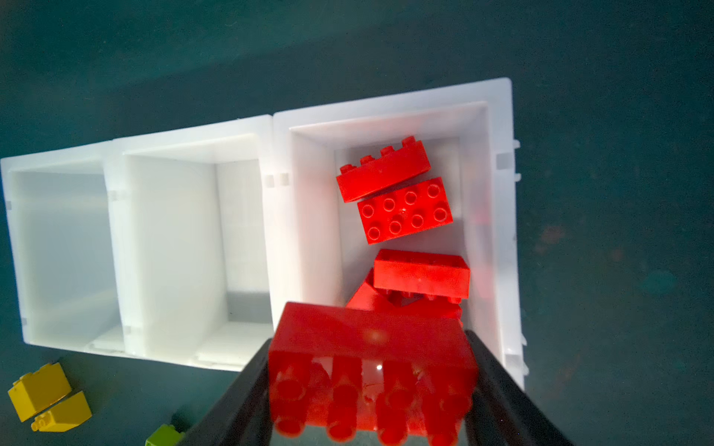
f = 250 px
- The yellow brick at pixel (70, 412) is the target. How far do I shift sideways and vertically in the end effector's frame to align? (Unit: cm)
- Move 33.9 cm to the left and 25.3 cm down.
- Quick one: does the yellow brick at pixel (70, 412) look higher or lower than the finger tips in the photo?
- In the photo, the yellow brick at pixel (70, 412) appears lower than the finger tips.
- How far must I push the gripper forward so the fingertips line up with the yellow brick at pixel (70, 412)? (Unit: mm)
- It's 105 mm.
